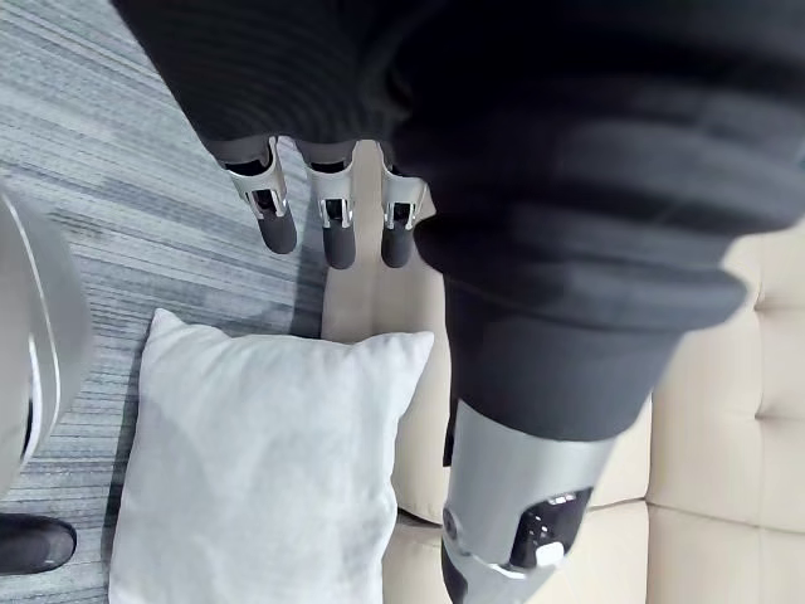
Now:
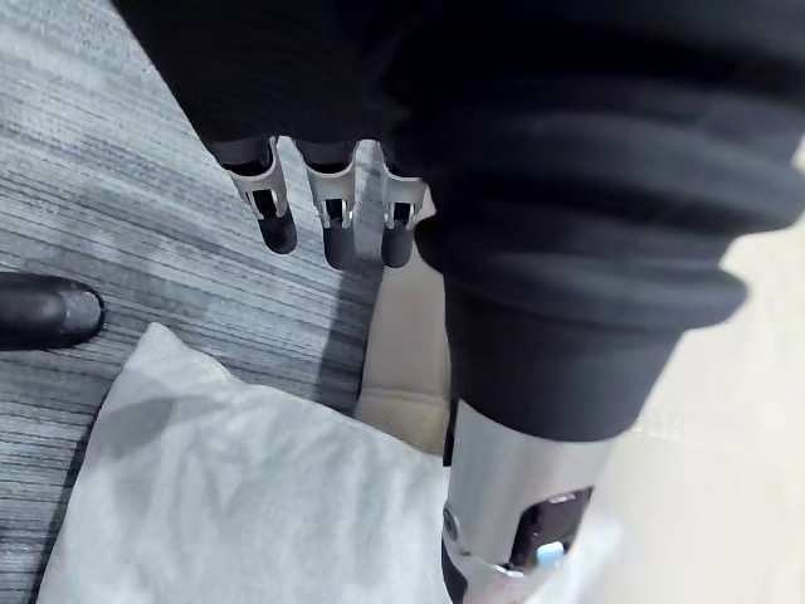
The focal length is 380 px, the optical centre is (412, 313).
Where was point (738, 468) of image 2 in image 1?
hidden
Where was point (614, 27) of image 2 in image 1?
on the gripper
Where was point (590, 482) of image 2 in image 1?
on the gripper
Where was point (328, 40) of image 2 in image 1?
on the gripper
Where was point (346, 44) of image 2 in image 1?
on the gripper
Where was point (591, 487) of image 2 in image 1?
on the gripper
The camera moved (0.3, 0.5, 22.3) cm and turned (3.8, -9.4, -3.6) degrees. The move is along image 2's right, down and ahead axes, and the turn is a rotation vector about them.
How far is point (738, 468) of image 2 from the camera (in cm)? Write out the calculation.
Match in image 1: hidden, so can't triangulate
Depth by eye ~ 17.2 cm
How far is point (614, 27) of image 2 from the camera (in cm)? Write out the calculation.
Match in image 1: it moves with the camera, so can't triangulate
Depth by eye ~ 4.0 cm
